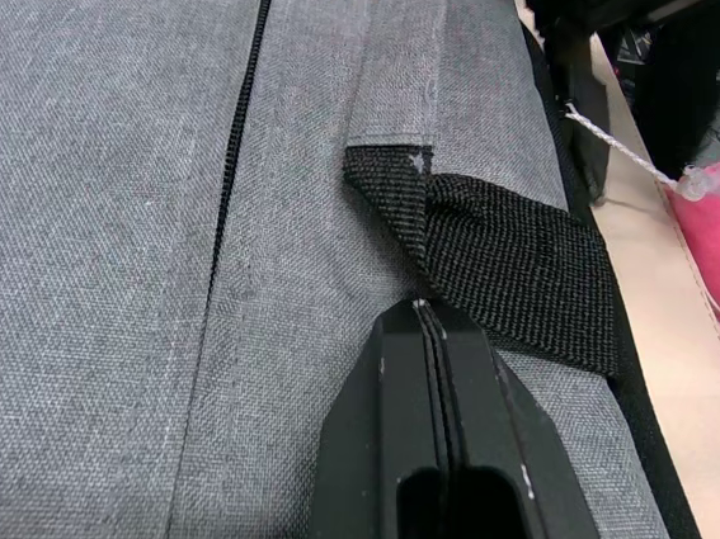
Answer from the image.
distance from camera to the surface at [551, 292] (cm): 10.4
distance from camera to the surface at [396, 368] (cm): 7.0
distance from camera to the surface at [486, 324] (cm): 9.7
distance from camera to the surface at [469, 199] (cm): 10.8
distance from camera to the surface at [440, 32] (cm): 12.6
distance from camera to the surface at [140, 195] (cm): 9.7
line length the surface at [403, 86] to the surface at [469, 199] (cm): 3.2
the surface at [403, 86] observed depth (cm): 11.6
